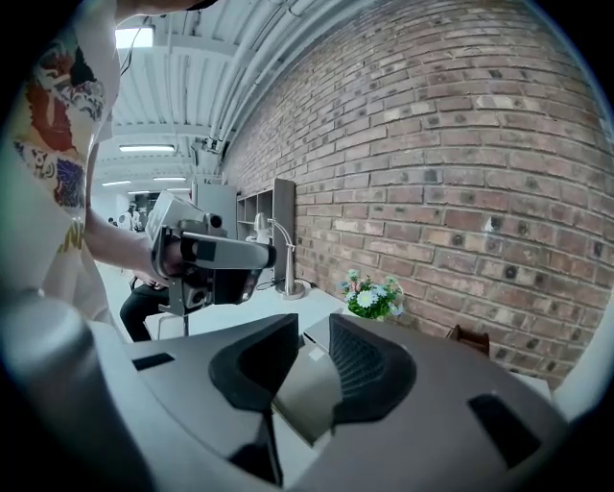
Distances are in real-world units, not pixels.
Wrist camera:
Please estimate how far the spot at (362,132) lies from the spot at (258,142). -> ~1234 mm
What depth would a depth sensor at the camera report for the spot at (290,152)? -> The spot at (290,152) sits about 854 mm away.
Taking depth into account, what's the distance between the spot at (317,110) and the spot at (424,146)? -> 618 mm
